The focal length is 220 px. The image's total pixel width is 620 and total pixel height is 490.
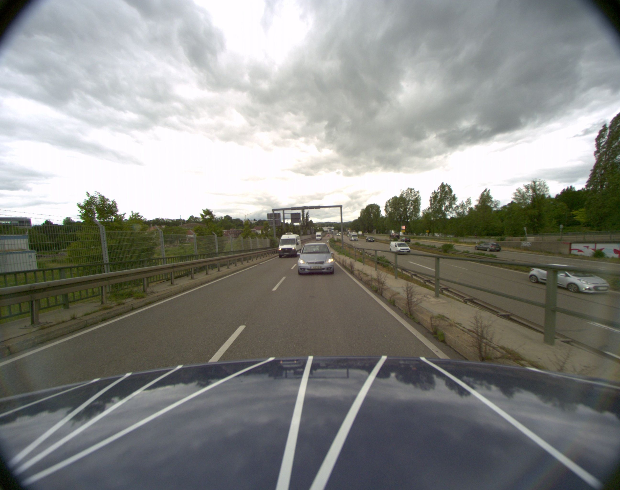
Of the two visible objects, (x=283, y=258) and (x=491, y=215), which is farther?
(x=491, y=215)

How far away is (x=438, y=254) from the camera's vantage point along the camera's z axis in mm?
33229

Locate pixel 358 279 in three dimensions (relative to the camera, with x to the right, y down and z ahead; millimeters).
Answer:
(1951, 1316, 8955)

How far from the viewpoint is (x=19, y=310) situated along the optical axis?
3821mm

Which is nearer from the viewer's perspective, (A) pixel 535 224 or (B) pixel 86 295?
(B) pixel 86 295

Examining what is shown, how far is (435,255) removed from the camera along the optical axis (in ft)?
108

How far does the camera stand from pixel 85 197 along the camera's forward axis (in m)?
8.08

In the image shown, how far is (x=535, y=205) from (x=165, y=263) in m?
67.8

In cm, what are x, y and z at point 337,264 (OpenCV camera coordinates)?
(191, 126, 1599)

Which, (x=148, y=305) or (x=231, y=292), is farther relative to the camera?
(x=231, y=292)

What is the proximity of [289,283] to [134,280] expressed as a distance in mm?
5141

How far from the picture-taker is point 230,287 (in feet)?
28.3

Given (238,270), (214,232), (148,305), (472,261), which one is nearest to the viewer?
(148,305)

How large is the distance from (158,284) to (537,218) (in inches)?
2690

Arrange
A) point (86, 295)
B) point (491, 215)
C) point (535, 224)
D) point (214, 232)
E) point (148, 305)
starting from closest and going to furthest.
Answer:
point (86, 295) < point (148, 305) < point (214, 232) < point (535, 224) < point (491, 215)

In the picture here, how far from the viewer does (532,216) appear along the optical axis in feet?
158

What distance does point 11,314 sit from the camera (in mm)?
3706

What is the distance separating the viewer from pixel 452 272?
67.8 ft

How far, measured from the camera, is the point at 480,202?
61785 mm

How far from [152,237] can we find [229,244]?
21.6 feet

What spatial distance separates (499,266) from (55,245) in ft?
101

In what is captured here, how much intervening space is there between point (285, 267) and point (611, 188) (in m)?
49.7

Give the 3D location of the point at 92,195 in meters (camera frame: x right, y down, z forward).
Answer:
(-8.06, -1.90, 8.02)
